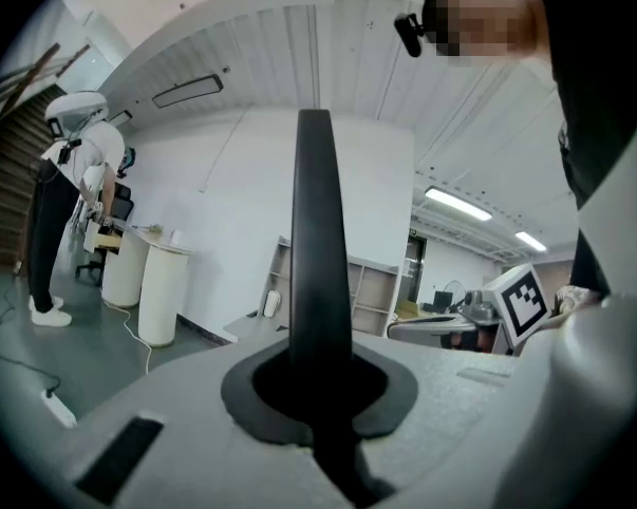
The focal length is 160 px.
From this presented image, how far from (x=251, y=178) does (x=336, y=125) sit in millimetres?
1023

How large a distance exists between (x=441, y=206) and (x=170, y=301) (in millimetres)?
4042

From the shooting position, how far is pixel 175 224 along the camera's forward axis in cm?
128.5

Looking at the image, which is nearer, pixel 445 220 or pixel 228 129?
pixel 228 129

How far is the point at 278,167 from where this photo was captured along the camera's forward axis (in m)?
1.309

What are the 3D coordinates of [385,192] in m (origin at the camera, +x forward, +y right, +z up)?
(1.255, 0.570, 0.526)

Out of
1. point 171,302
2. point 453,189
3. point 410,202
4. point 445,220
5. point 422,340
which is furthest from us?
point 445,220

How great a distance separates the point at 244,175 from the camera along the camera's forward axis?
1312 millimetres

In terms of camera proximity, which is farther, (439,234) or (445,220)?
(439,234)

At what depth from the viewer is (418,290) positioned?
3.601 meters

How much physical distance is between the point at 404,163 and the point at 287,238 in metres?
1.291

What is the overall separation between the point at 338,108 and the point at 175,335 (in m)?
2.757

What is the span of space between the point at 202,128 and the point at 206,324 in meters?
2.337

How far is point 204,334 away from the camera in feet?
3.799

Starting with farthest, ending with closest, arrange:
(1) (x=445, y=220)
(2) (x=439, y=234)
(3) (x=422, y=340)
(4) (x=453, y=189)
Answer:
(2) (x=439, y=234) → (1) (x=445, y=220) → (4) (x=453, y=189) → (3) (x=422, y=340)

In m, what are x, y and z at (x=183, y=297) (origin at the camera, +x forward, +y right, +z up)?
(1.199, -1.264, -0.411)

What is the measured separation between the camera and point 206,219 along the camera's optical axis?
127.5 centimetres

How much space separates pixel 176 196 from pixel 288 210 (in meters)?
1.325

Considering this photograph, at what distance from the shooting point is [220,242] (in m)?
1.245

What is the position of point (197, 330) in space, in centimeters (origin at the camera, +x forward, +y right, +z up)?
(116.4, -110.1, -69.9)

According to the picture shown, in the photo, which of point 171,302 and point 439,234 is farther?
point 439,234

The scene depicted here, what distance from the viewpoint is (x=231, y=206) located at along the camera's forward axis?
1.279 metres

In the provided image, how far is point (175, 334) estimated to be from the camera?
1021mm
